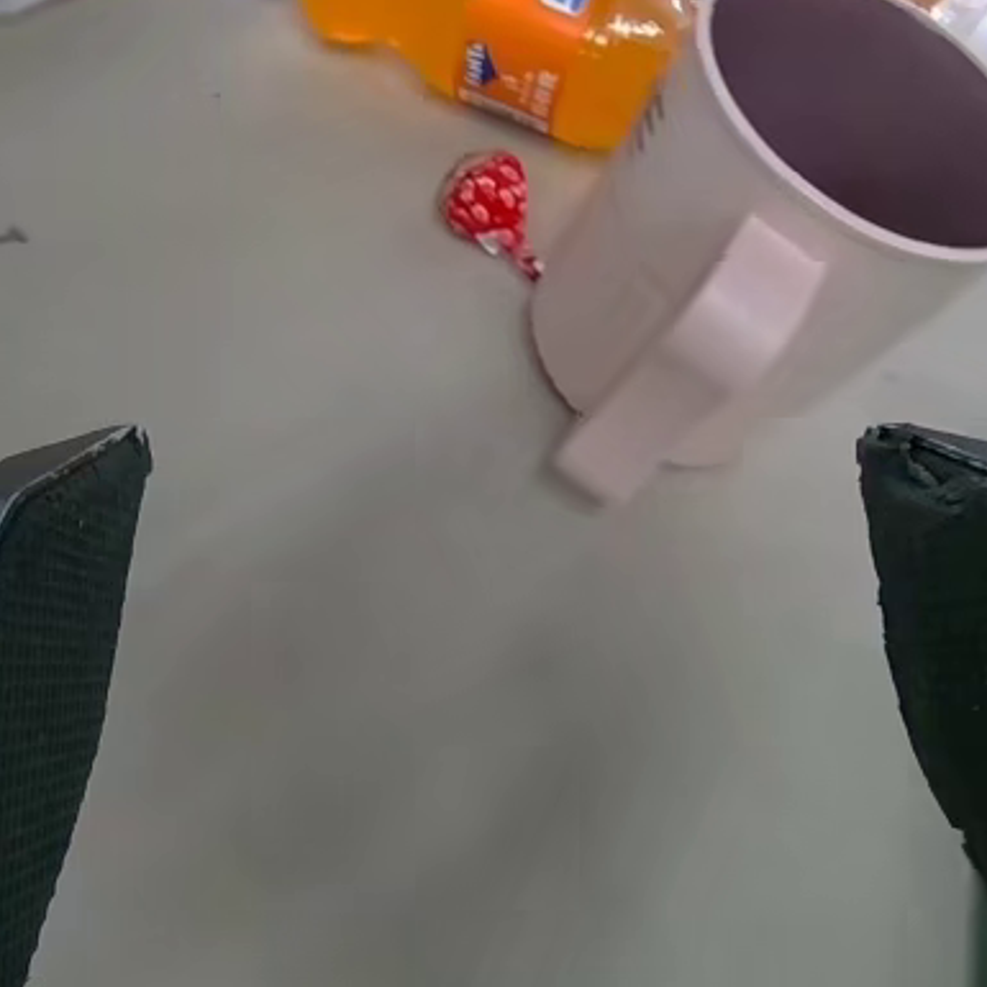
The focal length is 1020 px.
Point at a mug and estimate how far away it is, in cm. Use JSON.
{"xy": [803, 198], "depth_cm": 18.0}
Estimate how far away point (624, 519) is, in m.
0.237
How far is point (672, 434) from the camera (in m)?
0.213
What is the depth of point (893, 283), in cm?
19.0
